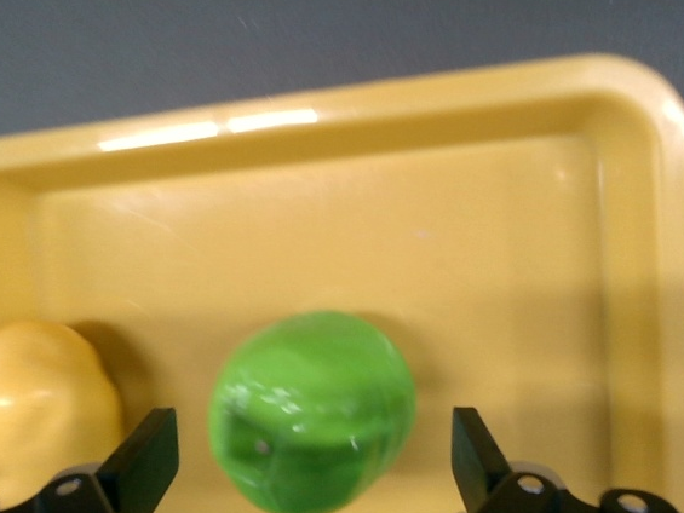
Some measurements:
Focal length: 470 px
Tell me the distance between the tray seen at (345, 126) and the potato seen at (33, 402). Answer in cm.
17.3
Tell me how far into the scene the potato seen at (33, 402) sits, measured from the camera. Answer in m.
0.190
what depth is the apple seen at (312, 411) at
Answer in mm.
151
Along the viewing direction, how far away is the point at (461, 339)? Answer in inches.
8.3
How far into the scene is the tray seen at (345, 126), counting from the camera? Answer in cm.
19.6
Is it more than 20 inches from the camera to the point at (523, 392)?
no
